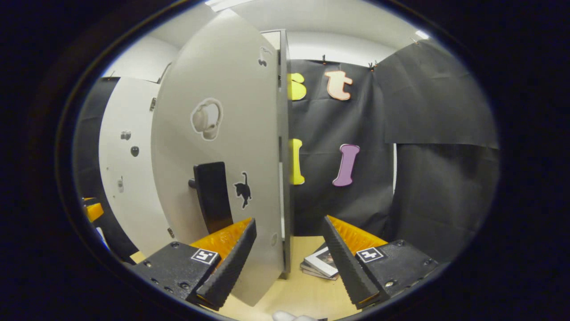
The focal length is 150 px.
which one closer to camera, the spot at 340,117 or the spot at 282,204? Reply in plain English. For the spot at 340,117 versus the spot at 282,204, closer to the camera is the spot at 282,204.
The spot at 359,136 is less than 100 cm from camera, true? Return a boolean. True
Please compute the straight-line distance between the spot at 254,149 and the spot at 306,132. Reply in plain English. The estimated distance from the spot at 306,132 to the spot at 254,149 is 67.1 cm.
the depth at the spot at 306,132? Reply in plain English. The spot at 306,132 is at a depth of 84.8 cm.
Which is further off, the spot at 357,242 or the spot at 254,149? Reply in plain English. Looking at the spot at 357,242 and the spot at 254,149, the one further back is the spot at 254,149.
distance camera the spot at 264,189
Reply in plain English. The spot at 264,189 has a depth from the camera of 26.5 cm.
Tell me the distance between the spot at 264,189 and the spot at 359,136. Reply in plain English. distance from the spot at 264,189 to the spot at 359,136 is roughly 78.9 cm
